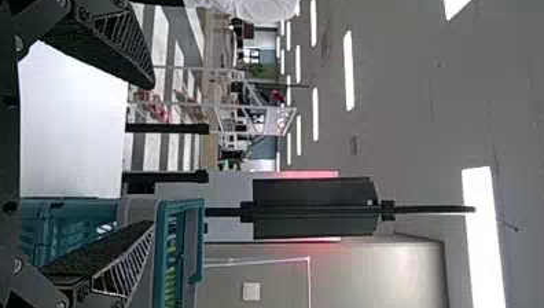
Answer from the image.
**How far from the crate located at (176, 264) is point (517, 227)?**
200.2 cm.

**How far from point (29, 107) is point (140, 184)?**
192.0 cm.

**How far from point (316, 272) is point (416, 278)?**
79.9 cm.

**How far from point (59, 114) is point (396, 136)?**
318.2 cm.

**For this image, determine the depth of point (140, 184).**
223.9 cm.

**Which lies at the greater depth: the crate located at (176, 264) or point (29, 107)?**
The crate located at (176, 264).

